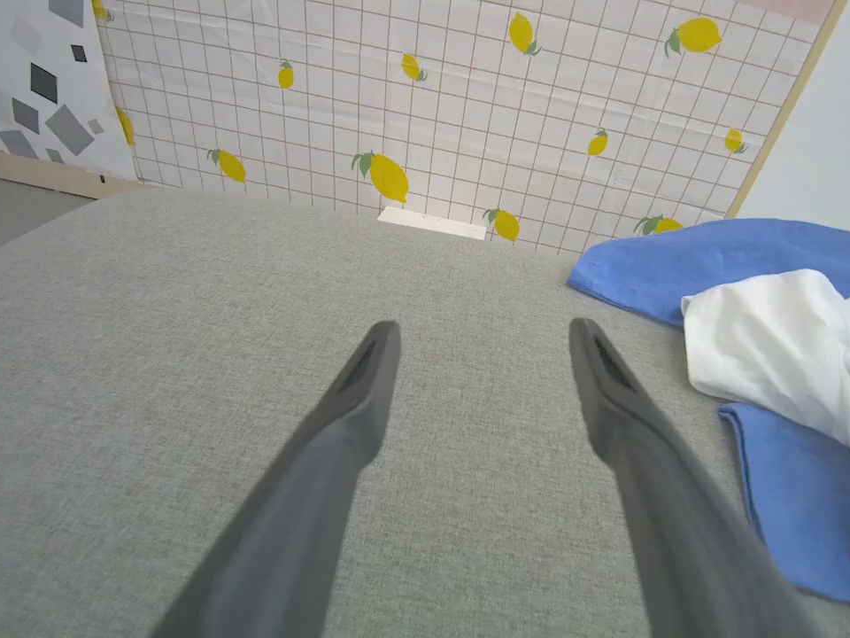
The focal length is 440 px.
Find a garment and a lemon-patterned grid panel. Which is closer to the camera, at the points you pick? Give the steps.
Garment: at (834, 354), depth ~ 24.3 cm
Lemon-patterned grid panel: at (452, 115), depth ~ 81.8 cm
Depths: 24.3 < 81.8
Closer: garment
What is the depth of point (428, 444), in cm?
20.7
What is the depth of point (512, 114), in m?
0.805
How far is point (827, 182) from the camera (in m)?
0.975
